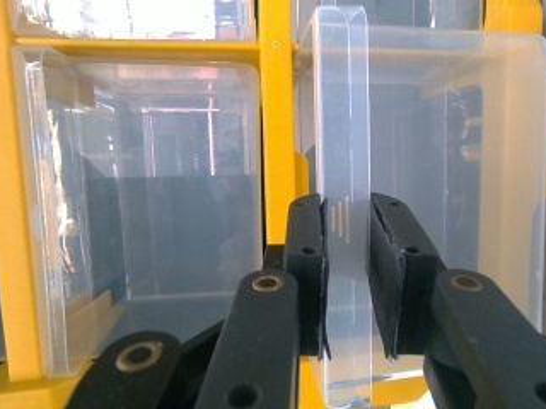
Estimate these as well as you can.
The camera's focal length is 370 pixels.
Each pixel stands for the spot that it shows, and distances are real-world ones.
Between the point at (x=509, y=23) and the point at (x=14, y=241), the distance is 201mm.
Between the point at (x=24, y=242) and the point at (x=29, y=167), the distance is 26mm.
Between the point at (x=342, y=171) and the point at (x=354, y=326), the distance is 38mm.
The camera is separated from the point at (x=342, y=171) by 88mm.
Relative to the camera, the point at (x=14, y=241) sits at a depth of 136mm.
